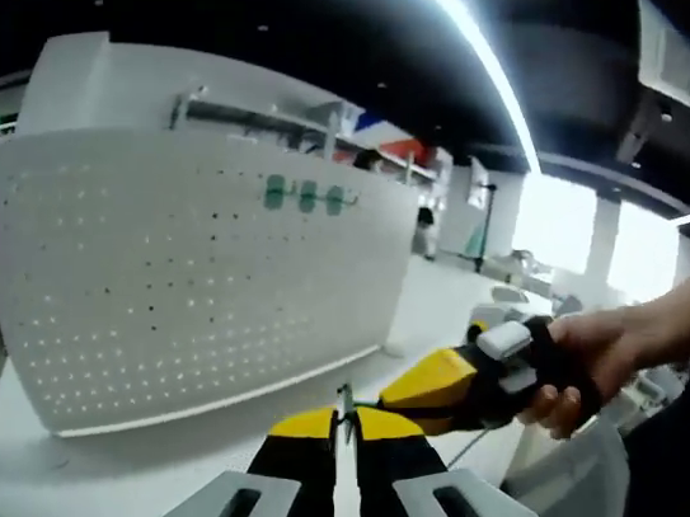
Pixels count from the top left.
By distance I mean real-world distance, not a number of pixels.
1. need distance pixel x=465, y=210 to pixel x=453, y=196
about 40.3 centimeters
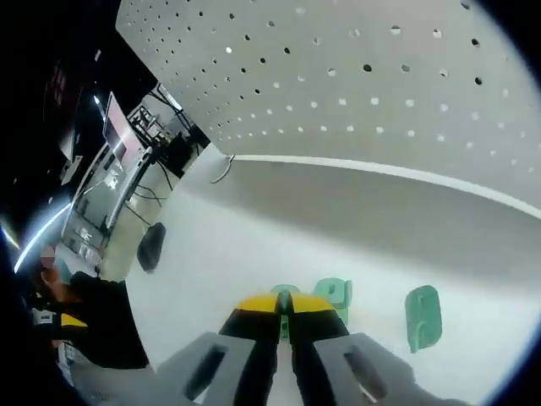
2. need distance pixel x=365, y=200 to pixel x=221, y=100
about 19.1 centimeters
